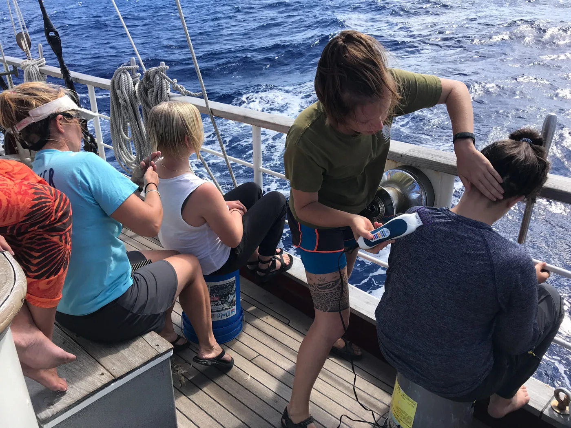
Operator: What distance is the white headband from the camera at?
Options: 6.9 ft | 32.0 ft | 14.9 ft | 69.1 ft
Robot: 6.9 ft
